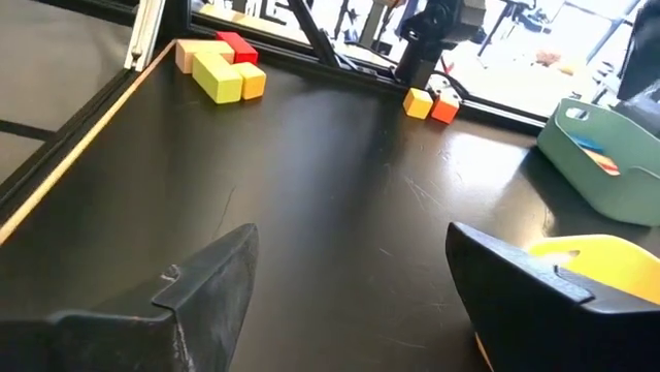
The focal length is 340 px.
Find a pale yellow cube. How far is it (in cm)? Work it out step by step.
Location: (219, 79)
Edges: (194, 55), (238, 99)
Apparent size = √((238 - 194)² + (99 - 55)²) = 62 px
True size ≈ 7.0 cm
Depth = focal length · true size / apparent size = 340 · 7.0 / 62 = 38.4 cm
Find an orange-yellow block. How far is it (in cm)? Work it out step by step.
Location: (418, 102)
Edges: (413, 117), (422, 90)
Apparent size = √((422 - 413)² + (117 - 90)²) = 28 px
True size ≈ 4.0 cm
Depth = focal length · true size / apparent size = 340 · 4.0 / 28 = 48.6 cm
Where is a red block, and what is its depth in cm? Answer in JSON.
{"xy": [245, 55], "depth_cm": 42.8}
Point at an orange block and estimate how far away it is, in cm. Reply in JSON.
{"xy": [448, 102], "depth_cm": 50.5}
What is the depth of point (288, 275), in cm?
24.3
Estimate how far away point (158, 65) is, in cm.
40.3
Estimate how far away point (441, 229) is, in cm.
33.2
